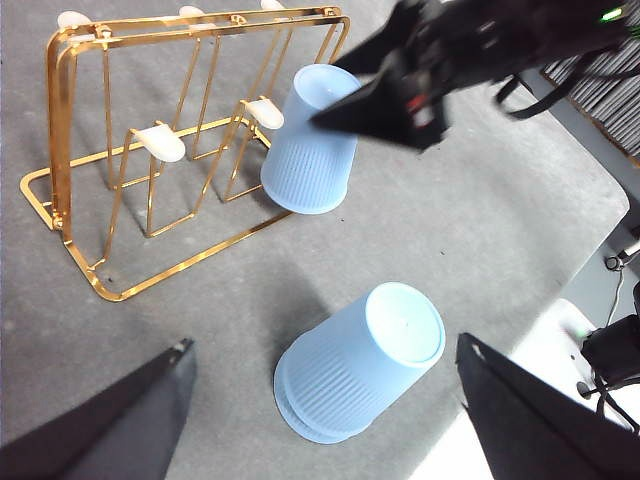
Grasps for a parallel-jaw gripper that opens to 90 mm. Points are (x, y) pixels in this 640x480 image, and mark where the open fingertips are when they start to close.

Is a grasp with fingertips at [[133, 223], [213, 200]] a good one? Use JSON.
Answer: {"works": false, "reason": "slips"}

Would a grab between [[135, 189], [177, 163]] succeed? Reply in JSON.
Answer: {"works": true}

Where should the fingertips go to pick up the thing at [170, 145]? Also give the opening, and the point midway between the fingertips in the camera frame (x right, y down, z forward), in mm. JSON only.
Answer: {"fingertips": [[120, 141], [181, 199]], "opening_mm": 52, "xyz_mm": [-105, -42, 272]}

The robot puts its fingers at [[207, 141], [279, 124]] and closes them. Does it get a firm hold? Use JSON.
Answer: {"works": true}

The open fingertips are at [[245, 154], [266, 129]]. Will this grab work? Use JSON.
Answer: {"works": true}

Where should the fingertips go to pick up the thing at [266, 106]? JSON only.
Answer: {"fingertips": [[231, 143], [266, 131]]}

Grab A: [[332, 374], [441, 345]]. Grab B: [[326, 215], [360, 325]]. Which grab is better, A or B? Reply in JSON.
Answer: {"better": "A", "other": "finger_hits_object"}

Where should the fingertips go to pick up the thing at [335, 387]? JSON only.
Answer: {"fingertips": [[366, 281], [399, 412]]}

